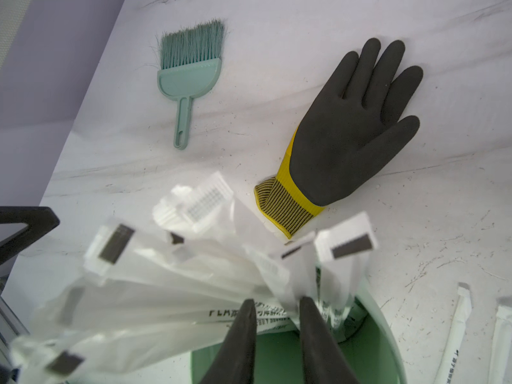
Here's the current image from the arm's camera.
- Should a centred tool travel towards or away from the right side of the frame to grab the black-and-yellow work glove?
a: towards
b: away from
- a
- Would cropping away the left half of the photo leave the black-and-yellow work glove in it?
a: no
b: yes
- b
